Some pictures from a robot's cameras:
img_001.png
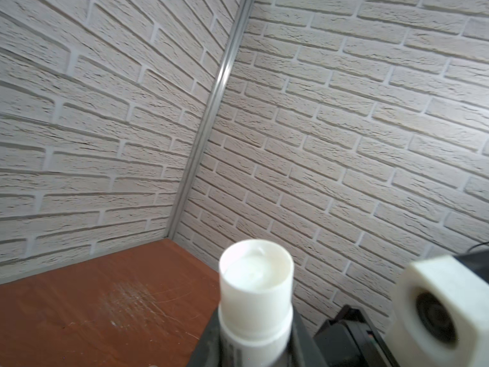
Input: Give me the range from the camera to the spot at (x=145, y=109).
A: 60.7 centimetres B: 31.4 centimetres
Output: A
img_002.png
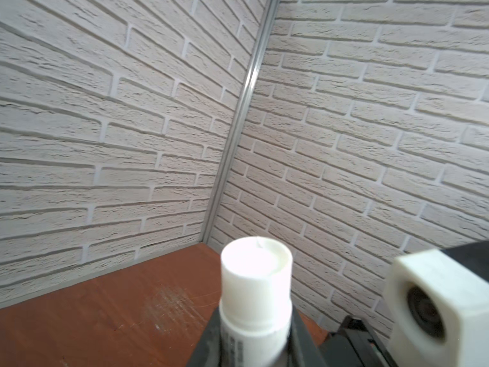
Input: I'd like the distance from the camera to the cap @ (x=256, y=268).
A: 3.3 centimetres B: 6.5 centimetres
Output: B
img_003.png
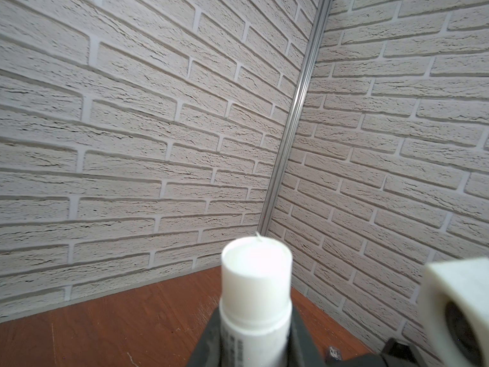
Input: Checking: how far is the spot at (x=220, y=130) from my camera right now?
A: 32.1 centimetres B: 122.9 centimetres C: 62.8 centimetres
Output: C
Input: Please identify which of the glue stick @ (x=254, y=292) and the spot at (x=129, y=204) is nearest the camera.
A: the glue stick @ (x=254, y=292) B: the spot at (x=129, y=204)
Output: A
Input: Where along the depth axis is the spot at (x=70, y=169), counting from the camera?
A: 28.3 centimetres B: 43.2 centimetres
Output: B
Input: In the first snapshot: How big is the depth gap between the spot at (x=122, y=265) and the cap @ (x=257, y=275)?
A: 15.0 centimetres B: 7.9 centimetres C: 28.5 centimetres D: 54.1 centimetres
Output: D
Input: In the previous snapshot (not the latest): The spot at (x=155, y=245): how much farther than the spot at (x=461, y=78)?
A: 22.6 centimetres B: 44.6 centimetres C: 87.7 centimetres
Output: A
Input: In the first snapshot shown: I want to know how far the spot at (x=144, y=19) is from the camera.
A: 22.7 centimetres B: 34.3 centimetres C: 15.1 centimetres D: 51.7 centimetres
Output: D
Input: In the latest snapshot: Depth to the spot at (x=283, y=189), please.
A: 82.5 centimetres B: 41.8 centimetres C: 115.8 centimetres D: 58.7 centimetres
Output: A
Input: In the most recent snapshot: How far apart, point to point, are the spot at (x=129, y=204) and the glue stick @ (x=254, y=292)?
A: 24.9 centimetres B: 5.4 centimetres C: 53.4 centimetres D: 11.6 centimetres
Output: C
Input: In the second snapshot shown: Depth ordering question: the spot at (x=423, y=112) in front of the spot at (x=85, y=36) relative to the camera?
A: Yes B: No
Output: B
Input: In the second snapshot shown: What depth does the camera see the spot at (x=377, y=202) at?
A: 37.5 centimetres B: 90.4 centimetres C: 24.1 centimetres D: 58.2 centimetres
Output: D
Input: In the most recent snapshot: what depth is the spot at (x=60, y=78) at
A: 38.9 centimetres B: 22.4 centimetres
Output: A
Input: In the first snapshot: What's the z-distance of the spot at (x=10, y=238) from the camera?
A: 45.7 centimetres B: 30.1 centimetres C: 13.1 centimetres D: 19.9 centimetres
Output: A
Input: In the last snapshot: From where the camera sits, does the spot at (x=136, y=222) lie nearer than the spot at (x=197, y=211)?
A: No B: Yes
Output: B
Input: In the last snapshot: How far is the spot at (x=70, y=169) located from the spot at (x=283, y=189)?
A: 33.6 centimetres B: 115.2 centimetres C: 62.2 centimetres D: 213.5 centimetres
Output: C
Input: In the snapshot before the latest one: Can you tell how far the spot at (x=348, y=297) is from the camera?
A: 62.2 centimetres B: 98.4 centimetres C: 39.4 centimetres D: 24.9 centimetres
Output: A
